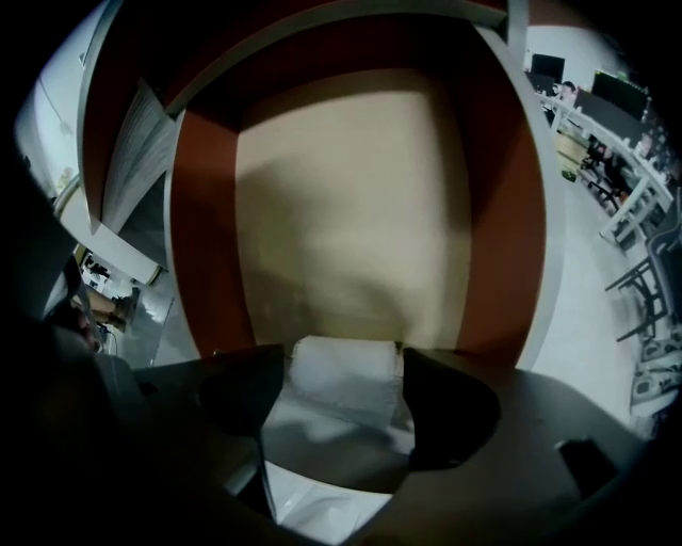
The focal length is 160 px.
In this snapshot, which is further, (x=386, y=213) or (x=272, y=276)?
(x=272, y=276)

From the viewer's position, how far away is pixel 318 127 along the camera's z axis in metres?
0.094

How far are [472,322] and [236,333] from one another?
0.590 ft

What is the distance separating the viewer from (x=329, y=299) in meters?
0.112

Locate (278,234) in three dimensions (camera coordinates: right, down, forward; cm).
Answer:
(-4.7, -2.5, 11.4)

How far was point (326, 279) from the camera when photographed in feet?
0.362

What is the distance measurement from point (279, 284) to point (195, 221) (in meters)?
0.078

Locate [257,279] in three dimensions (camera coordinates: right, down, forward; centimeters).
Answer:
(-7.0, 1.0, 12.4)

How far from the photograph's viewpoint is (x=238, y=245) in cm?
12.5

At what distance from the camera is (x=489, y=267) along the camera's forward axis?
69 mm

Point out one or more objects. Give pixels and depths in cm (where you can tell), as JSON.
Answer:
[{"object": "open desk drawer", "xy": [201, 244], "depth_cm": 9.3}, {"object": "small white packet", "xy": [343, 384]}]

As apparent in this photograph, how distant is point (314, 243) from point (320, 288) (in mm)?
32

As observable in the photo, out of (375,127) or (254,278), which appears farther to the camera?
(254,278)

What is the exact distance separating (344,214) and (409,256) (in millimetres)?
49

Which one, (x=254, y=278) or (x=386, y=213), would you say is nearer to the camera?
(x=386, y=213)

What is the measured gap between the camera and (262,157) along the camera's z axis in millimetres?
108

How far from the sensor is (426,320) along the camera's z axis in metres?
0.099

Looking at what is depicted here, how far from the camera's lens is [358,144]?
9.1 cm
